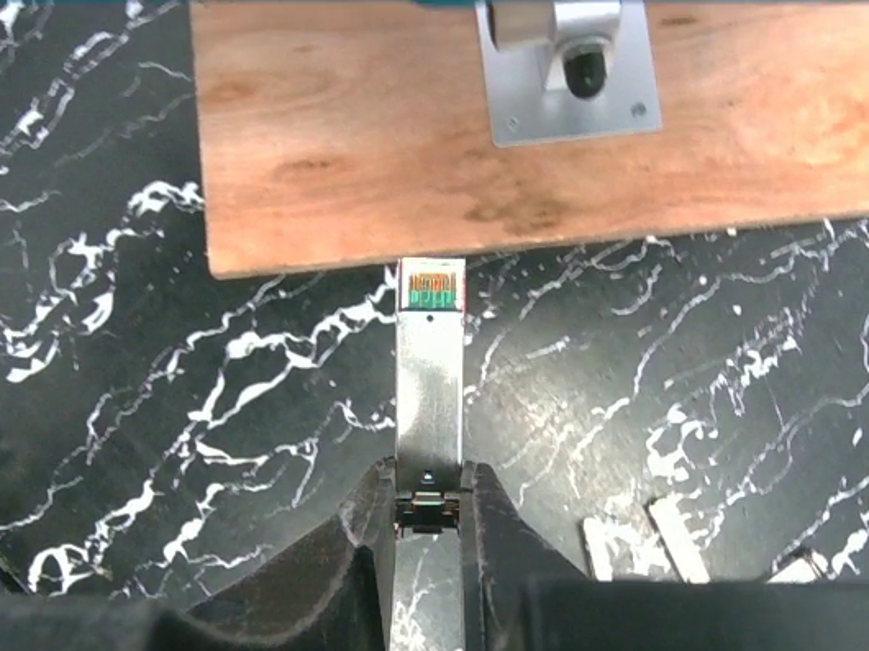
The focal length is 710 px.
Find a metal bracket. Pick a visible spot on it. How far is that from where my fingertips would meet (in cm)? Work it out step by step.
Where the fingertips would meet: at (428, 476), depth ~ 14.9 cm
Metal bracket: at (535, 40), depth ~ 36.6 cm
Ahead = object depth - fingertip depth = 36.6 - 14.9 = 21.7 cm
Right of the fingertips ~ 4.3 cm
Down from the fingertips ~ -19.9 cm
Straight-line distance = sqrt(ahead**2 + right**2 + down**2) = sqrt(21.7**2 + 4.3**2 + (-19.9)**2) = 29.8 cm
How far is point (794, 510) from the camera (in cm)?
41.3
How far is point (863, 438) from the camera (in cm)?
41.6
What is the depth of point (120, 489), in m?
0.412
